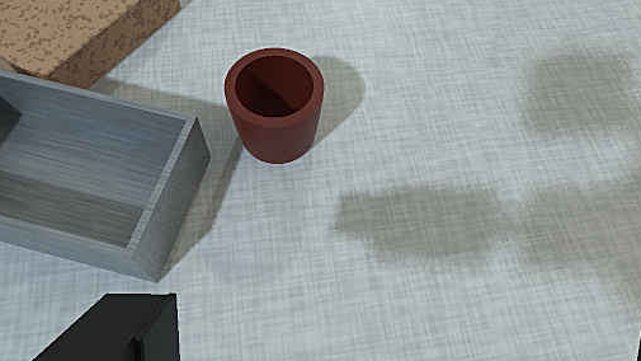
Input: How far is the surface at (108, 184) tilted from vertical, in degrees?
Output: 90 deg
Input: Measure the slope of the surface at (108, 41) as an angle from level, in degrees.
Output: 90 deg
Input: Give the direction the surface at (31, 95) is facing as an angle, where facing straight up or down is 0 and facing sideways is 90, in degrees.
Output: 90 deg
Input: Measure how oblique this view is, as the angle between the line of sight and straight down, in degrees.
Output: 27 deg
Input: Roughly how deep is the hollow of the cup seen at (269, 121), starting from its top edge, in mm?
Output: 30 mm
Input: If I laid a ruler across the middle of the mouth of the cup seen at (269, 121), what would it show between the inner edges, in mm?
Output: 36 mm
